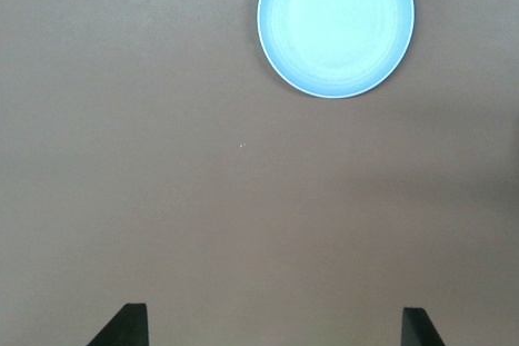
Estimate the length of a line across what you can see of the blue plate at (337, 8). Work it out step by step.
Physical size ≈ 19.7 cm
Edges: (258, 16), (413, 16)
Size in pixels = 413 - 258 = 155 px
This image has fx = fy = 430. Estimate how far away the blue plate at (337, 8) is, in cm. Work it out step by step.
Depth = focal length * physical size / size in pixels = 430 * 19.7 / 155 = 54.7 cm
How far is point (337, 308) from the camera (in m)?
0.692
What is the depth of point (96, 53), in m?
0.589
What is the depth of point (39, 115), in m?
0.615
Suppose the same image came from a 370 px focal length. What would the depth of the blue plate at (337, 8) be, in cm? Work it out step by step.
Depth = focal length * physical size / size in pixels = 370 * 19.7 / 155 = 47.0 cm
